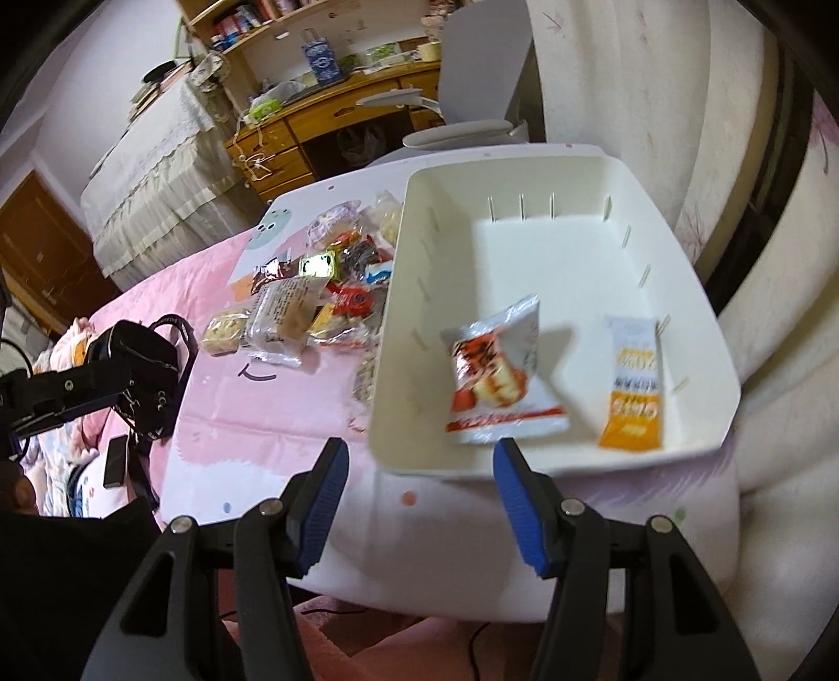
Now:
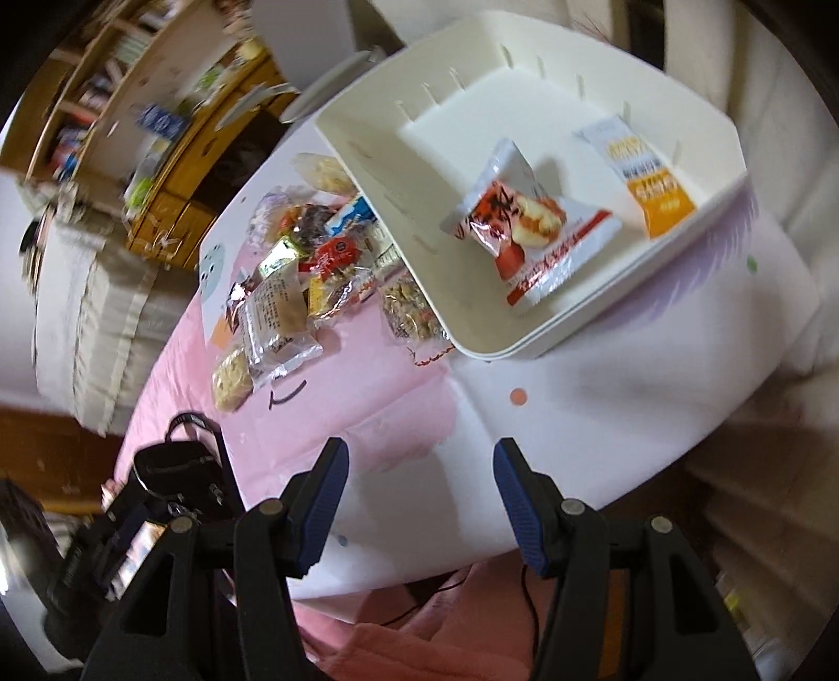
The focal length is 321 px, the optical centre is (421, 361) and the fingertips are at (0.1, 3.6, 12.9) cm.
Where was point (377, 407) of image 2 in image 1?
[308, 434]
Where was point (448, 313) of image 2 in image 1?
[382, 411]
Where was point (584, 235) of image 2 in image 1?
[531, 418]
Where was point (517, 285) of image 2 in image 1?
[459, 420]
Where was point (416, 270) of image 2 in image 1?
[381, 362]
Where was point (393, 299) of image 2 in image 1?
[366, 368]
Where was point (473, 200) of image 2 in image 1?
[472, 333]
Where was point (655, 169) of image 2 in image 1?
[647, 390]
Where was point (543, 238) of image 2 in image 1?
[497, 401]
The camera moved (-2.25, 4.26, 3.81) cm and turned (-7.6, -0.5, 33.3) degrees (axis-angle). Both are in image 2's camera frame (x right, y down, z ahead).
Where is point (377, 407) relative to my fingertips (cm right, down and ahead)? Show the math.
Match in image 1: (308, 434)
Lens distortion: too large to triangulate
Depth ≈ 27.2 cm
Right of the camera = (x - centre x) × depth / focal length = (377 - 421) × 27.2 / 321 = -3.7 cm
Down from the camera = (y - centre y) × depth / focal length = (407 - 361) × 27.2 / 321 = 3.9 cm
From the fingertips = (right, down, depth) - fingertips = (-3.7, 3.9, 27.2) - (0.1, 3.6, 12.9) = (-3.8, 0.3, 14.3) cm
Between the fingers? no
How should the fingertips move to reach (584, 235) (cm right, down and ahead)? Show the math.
Match in image 1: (531, 418)
Lens distortion: too large to triangulate
Depth ≈ 16.7 cm
Right of the camera ≈ 10.0 cm
Down from the camera ≈ -7.7 cm
From the fingertips = (right, down, depth) - fingertips = (10.0, -7.7, 16.7) - (0.1, 3.6, 12.9) = (9.9, -11.3, 3.8) cm
Between the fingers? no
